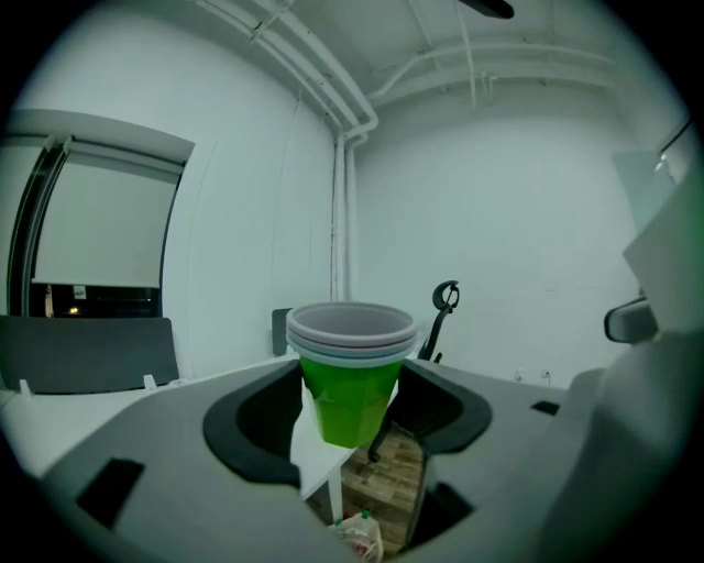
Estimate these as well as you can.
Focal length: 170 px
Of pixel 373,312 and pixel 425,247, the more remote from the camera is pixel 425,247.
The distance between the camera and pixel 383,223 comes out to 1.5 m.
The 3D distance between pixel 442,140 and pixel 425,247 comes to 1.2 m.
Of pixel 286,245 and pixel 415,153, the one farther from the camera is pixel 415,153.
The z-distance from the camera to pixel 442,140 is 1.2 m.
Pixel 286,245 lies at a distance from pixel 490,217 of about 1.6 m.
